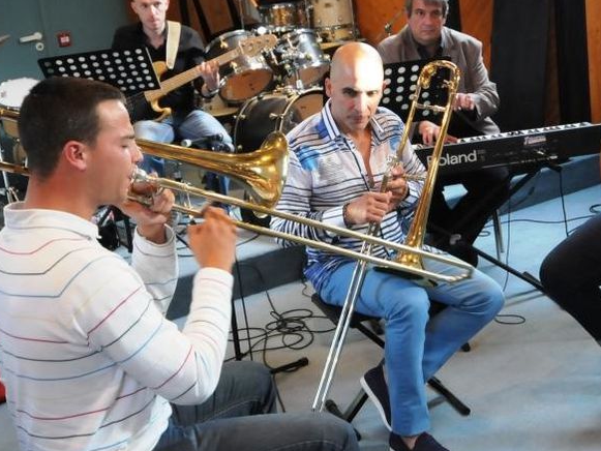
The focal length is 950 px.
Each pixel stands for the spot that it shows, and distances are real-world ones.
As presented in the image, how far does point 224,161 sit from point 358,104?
77cm

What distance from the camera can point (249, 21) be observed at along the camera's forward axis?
29.5 ft

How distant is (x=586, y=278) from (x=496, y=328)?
916 millimetres

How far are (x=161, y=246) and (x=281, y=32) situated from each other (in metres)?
4.92

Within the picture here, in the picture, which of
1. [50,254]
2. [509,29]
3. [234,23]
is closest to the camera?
[50,254]

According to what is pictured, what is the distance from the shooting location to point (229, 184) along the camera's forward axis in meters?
6.21

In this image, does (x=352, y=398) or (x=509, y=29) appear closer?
(x=352, y=398)

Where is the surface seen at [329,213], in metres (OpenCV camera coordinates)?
(0.09, -0.04, 3.06)

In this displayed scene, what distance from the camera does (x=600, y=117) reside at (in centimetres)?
690

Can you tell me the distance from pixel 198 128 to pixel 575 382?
2.86m

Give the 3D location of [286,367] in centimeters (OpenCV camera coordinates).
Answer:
(-6, 58, 389)

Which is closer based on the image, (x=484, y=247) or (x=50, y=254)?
(x=50, y=254)

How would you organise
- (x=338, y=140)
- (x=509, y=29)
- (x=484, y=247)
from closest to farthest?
(x=338, y=140) < (x=484, y=247) < (x=509, y=29)

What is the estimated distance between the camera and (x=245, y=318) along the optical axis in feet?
13.7

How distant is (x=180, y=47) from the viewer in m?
5.57

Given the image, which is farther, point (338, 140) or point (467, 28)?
point (467, 28)

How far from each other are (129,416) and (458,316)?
139cm

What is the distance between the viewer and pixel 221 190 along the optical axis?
236 inches

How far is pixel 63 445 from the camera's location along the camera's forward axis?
72.1 inches

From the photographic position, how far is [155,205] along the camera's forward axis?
2.20 metres

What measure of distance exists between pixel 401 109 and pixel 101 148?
86.3 inches

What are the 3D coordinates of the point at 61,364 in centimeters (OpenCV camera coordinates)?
(-44, 26, 179)

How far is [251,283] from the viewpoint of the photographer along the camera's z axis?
493cm
